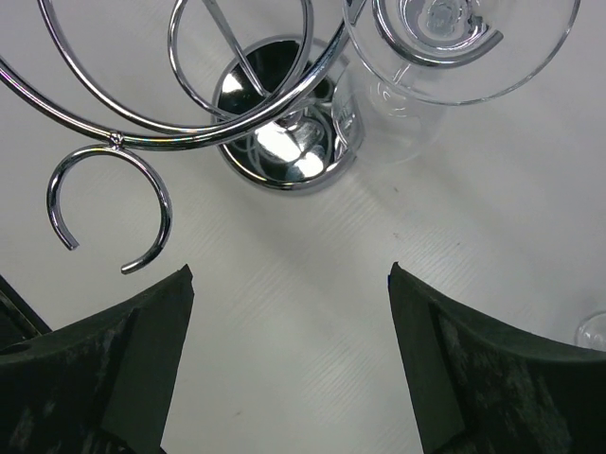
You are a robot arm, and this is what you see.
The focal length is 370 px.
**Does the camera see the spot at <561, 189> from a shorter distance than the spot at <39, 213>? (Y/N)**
Y

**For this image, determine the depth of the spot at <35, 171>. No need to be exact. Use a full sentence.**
The spot at <35, 171> appears at a camera distance of 382 mm.

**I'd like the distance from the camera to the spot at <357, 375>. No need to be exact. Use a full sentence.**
Relative to the camera, the spot at <357, 375> sits at a depth of 354 mm.

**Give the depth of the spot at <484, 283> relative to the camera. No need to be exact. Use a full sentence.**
The camera is separated from the spot at <484, 283> by 340 mm.

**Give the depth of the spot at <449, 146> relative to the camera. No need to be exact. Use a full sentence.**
In camera coordinates, the spot at <449, 146> has a depth of 340 mm.

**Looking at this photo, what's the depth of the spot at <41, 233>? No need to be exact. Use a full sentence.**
The spot at <41, 233> appears at a camera distance of 383 mm.

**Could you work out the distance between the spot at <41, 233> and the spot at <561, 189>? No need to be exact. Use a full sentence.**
Taking depth into account, the spot at <41, 233> and the spot at <561, 189> are 510 mm apart.

